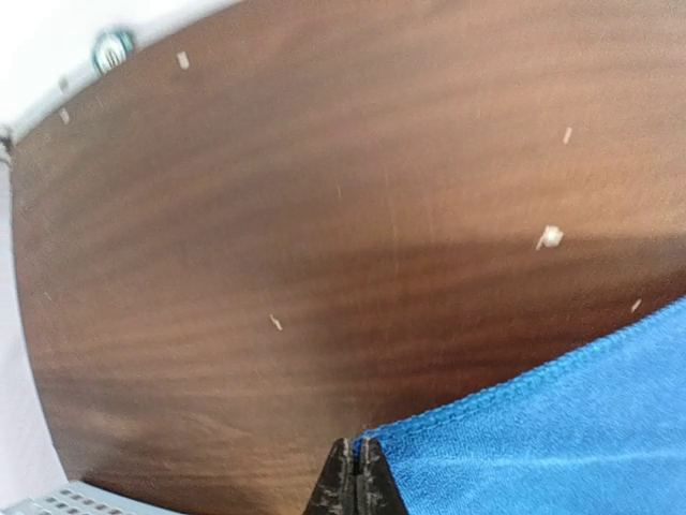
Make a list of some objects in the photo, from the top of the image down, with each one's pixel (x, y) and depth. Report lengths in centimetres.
round green white object: [112, 48], 18.9 cm
white crumb: [552, 236], 13.8 cm

